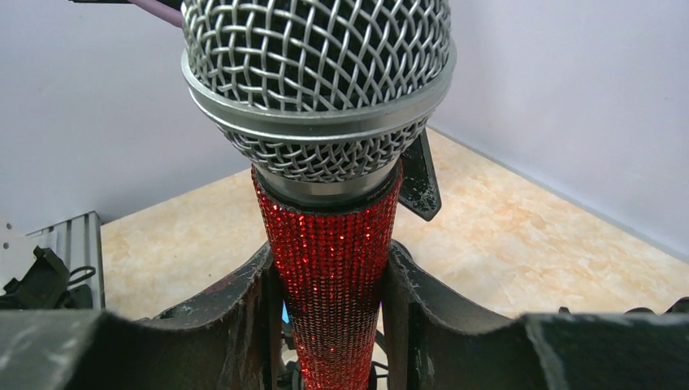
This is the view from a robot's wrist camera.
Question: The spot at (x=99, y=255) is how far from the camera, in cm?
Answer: roughly 58.7 cm

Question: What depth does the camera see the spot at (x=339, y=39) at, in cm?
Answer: roughly 5.5 cm

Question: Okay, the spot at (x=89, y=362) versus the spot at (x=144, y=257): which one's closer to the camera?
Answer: the spot at (x=89, y=362)

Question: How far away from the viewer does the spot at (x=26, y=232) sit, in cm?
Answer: roughly 64.3 cm

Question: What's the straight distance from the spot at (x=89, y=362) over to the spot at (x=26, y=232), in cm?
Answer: roughly 83.1 cm

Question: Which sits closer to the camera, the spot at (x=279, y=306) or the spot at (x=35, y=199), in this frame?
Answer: the spot at (x=279, y=306)

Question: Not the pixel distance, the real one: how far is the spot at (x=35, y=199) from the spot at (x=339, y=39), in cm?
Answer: roughly 79.1 cm

